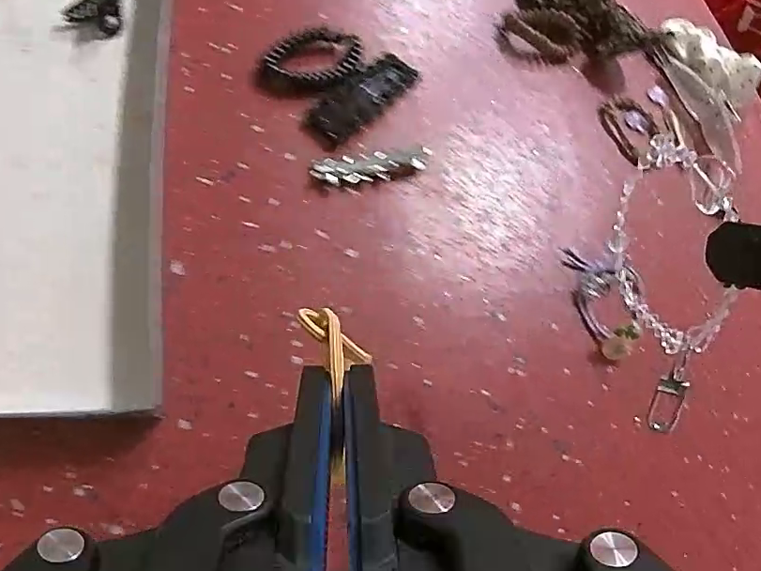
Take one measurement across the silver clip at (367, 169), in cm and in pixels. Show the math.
Real size ≈ 6.5 cm
Opposite edges: (311, 176), (427, 162)
Apparent size = √((427 - 311)² + (176 - 162)²) = 117 px
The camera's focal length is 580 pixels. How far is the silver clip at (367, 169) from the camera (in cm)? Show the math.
Distance = focal length · real size / apparent size = 580 · 6.5 / 117 = 32.2 cm
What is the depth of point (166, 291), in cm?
26.1
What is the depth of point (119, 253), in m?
0.260
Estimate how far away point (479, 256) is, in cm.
30.5
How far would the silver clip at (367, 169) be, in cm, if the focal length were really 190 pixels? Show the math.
Distance = focal length · real size / apparent size = 190 · 6.5 / 117 = 10.6 cm
